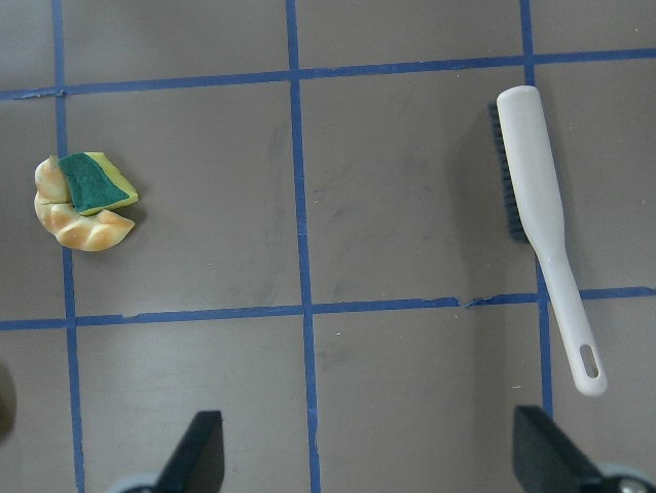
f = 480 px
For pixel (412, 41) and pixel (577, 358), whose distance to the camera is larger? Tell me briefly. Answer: Pixel (412, 41) is more distant.
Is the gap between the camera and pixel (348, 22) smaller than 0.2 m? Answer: nope
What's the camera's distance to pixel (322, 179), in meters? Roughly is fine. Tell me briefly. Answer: Maybe 0.48 m.
